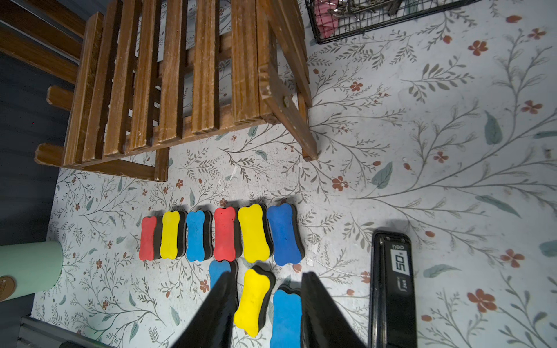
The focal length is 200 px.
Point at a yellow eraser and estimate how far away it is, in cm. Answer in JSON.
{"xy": [258, 244], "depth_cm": 26.5}
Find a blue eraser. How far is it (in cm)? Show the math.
Position in the image: (289, 251)
Edge pixels: (272, 237), (298, 232)
Apparent span = sqrt((298 - 272)^2 + (237 - 232)^2) = 26 px
Actual span ≈ 3.4 cm
Depth = focal length * actual span / apparent span = 200 * 3.4 / 26 = 26.2 cm
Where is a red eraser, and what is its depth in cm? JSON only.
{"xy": [151, 222], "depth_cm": 35.0}
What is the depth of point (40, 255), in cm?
44.0
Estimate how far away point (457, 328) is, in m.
0.19
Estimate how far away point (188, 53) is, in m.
0.20
